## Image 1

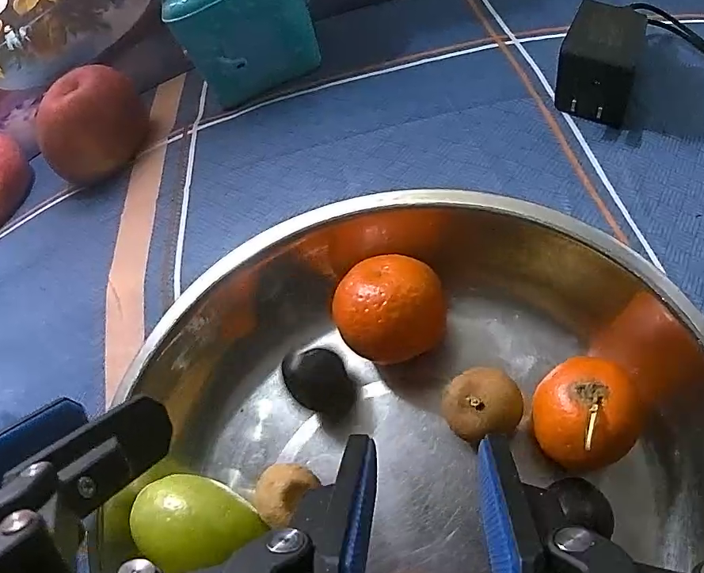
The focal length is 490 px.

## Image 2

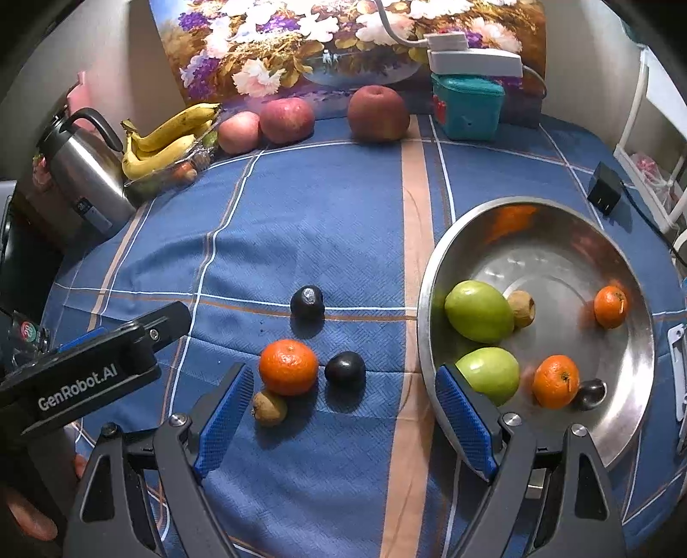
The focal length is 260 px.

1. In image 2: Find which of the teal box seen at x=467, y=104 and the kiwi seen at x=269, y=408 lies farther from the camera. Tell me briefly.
The teal box is the more distant one.
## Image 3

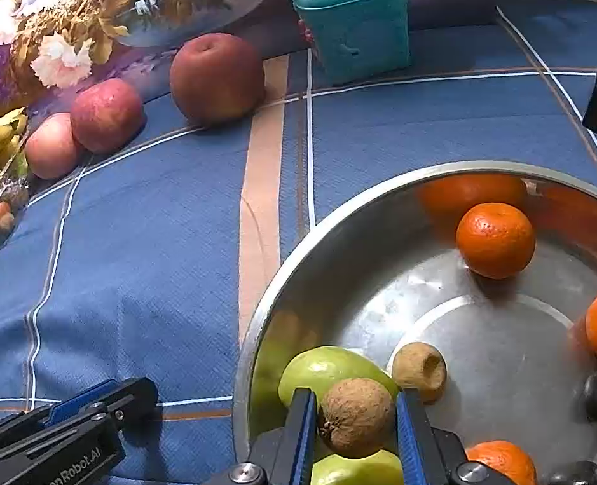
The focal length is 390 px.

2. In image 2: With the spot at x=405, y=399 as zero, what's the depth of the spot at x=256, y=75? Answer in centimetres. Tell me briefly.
Roughly 12.1 cm.
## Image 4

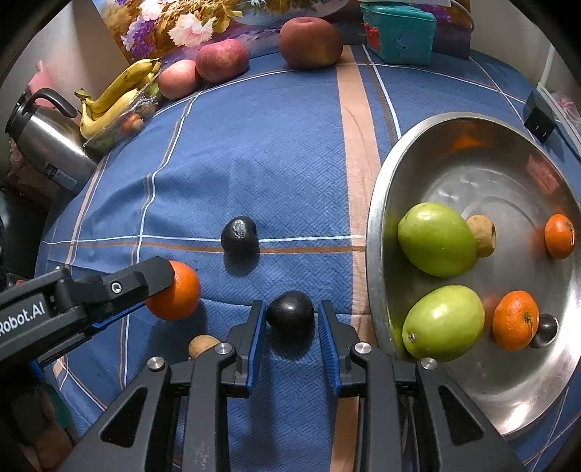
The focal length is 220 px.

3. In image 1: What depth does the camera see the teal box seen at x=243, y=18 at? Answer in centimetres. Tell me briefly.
Maybe 23.9 cm.
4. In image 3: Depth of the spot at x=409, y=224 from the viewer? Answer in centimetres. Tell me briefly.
19.7 cm, roughly.
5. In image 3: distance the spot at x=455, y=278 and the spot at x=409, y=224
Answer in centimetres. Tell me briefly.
My estimate is 3.7 cm.
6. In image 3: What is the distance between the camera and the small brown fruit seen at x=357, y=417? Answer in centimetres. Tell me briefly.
It's about 10.6 cm away.
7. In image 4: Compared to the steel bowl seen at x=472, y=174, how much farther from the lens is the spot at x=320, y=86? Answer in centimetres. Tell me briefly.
Just about 5.9 cm.
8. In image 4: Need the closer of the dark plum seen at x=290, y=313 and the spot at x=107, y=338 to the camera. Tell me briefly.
The nearer one is the dark plum seen at x=290, y=313.
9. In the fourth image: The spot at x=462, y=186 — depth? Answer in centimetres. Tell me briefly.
It's roughly 12.5 cm from the lens.
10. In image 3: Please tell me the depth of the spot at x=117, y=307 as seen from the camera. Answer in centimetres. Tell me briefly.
24.3 cm.
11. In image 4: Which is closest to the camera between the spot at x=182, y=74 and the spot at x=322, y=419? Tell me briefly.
The spot at x=322, y=419 is closer.
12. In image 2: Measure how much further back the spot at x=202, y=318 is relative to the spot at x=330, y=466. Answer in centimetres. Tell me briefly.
Depth difference is 7.0 cm.
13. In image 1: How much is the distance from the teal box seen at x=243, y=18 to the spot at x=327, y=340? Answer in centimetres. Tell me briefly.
Straight line: 18.5 cm.
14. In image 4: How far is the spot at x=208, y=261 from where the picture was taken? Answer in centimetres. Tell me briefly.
Roughly 15.8 cm from the viewpoint.
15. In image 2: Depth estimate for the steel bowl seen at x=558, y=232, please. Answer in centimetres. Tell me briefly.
17.7 cm, roughly.
